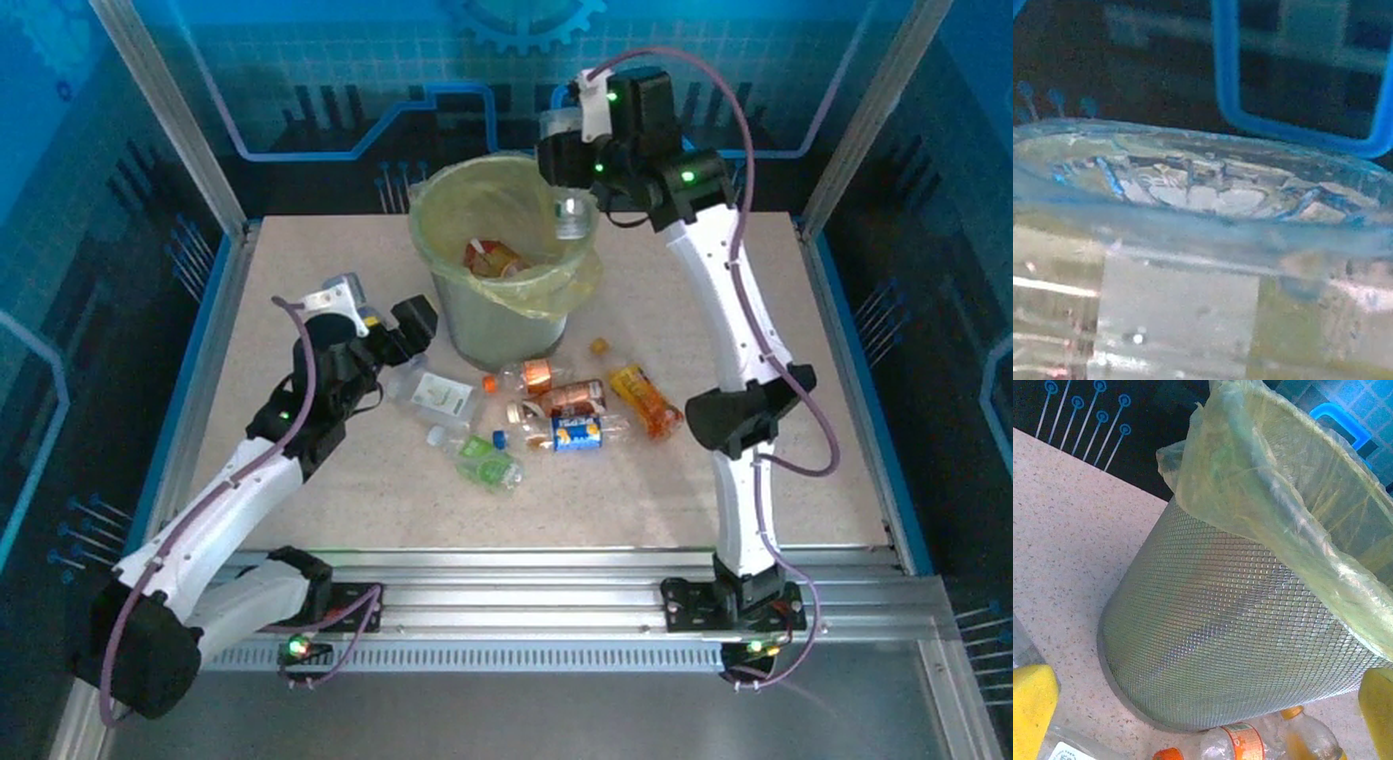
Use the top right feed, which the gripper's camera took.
Camera distance of the point at (1175, 90)?

46.3 cm

Which one is more in the foreground, the point at (1022, 62) or the point at (1236, 2)?

the point at (1236, 2)

Given the point at (1097, 66) and the point at (1311, 41), return the one farther from the camera.

the point at (1097, 66)

Estimate the camera's range to the point at (1328, 119).

42.4 cm

